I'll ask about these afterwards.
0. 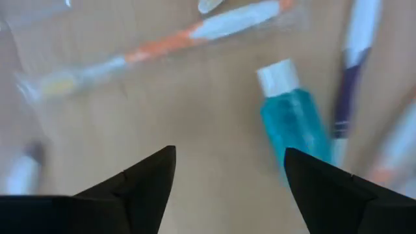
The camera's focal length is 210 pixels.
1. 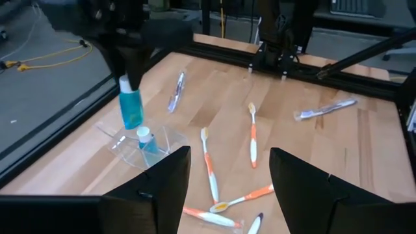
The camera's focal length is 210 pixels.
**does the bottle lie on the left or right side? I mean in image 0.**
right

